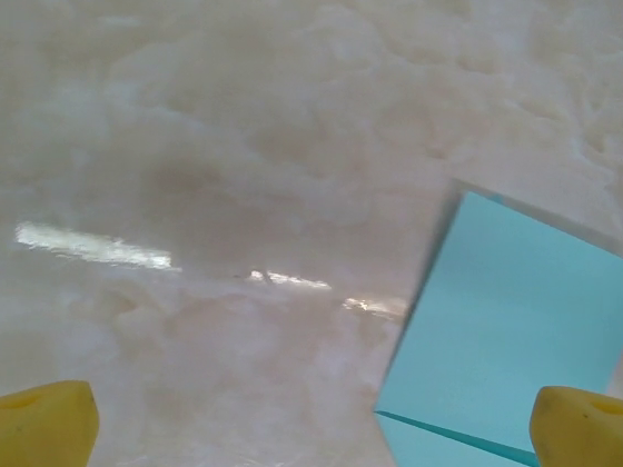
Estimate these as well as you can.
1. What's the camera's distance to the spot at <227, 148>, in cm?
17.5 centimeters
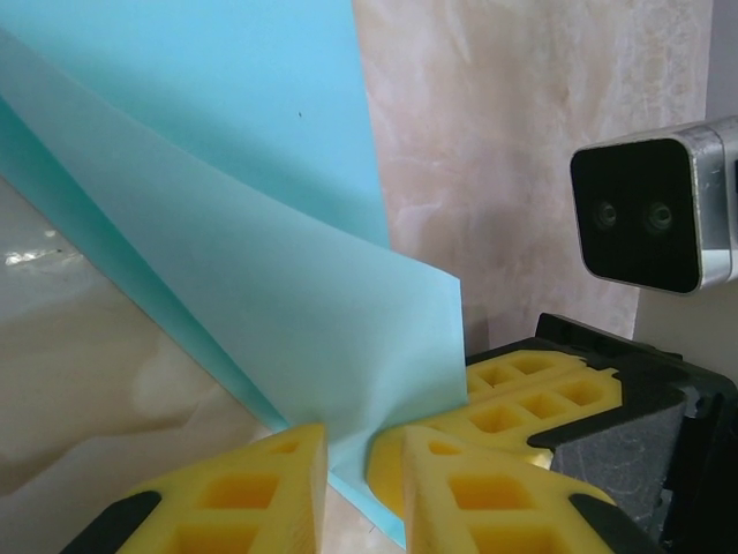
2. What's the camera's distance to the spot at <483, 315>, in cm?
16.5 centimeters
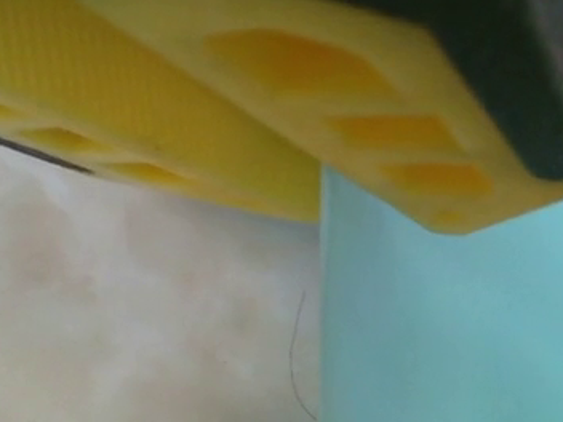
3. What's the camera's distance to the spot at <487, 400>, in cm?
13.6 centimeters
